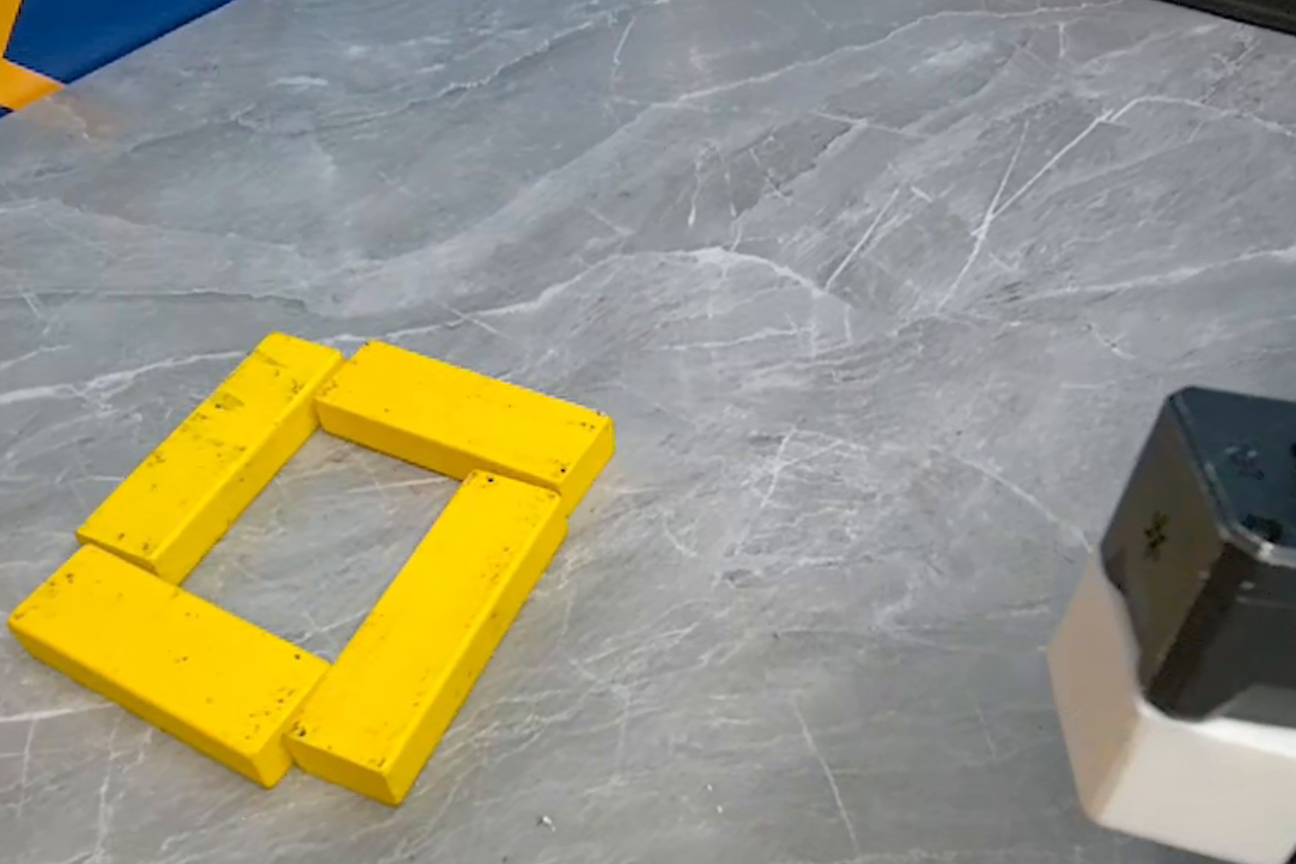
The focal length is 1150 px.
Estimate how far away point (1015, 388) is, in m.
0.360
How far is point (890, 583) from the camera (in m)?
0.314
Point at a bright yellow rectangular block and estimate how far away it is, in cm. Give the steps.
Pixel: (132, 636)
Opposite edges: (138, 715), (197, 599)
Apparent span = √((197 − 138)² + (715 − 599)²) = 130 px
Actual span ≈ 3.1 cm
Depth = focal length × actual span ÷ apparent span = 1150 × 3.1 ÷ 130 = 27.4 cm
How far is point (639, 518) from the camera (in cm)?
33.5
